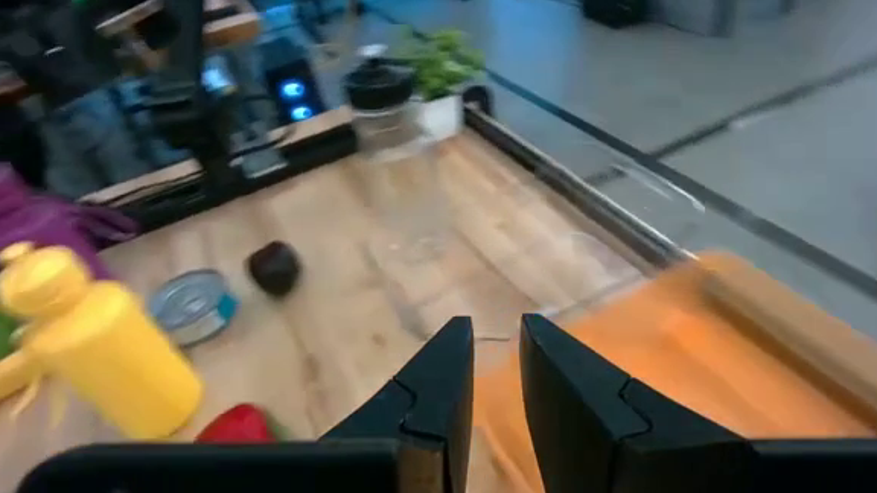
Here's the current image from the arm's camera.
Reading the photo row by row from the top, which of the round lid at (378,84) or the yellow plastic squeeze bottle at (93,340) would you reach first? The round lid
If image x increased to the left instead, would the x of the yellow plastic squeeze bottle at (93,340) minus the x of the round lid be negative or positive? Positive
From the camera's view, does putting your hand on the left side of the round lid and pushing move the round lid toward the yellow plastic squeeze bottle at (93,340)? No
